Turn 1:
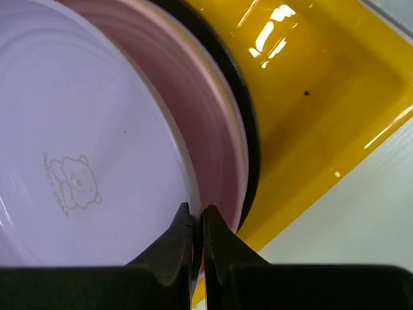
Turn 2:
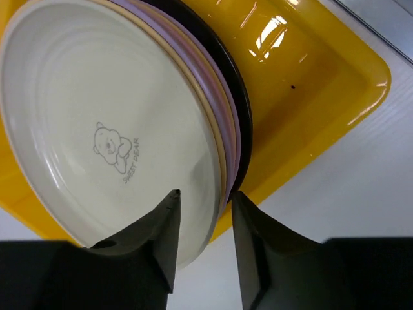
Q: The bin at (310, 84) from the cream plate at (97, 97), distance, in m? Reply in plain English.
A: Somewhere around 0.160 m.
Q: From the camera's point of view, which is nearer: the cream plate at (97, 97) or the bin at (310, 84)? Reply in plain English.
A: The cream plate is in front.
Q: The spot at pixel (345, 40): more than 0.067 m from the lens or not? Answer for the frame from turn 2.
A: yes
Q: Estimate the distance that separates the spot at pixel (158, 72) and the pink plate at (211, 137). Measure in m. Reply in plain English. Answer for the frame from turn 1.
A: My estimate is 0.042 m.
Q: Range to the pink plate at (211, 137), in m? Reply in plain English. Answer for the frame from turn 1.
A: I'd say 0.158 m.
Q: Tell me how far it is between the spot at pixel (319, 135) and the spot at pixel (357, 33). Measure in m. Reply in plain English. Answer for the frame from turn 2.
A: They're about 0.081 m apart.
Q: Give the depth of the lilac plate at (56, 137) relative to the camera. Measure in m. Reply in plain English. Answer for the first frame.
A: It's 0.183 m away.
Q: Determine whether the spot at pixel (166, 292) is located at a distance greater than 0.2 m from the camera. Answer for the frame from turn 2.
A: no
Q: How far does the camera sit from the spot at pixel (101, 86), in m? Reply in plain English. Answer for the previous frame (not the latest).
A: 0.156 m from the camera.
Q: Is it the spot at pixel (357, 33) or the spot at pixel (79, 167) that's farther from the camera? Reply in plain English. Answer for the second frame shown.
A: The spot at pixel (79, 167) is deeper.
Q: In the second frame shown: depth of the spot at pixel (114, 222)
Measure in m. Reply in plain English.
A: Somewhere near 0.224 m.
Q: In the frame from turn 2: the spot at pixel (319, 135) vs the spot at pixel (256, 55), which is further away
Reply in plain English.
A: the spot at pixel (256, 55)
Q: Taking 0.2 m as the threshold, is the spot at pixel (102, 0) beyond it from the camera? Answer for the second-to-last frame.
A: no
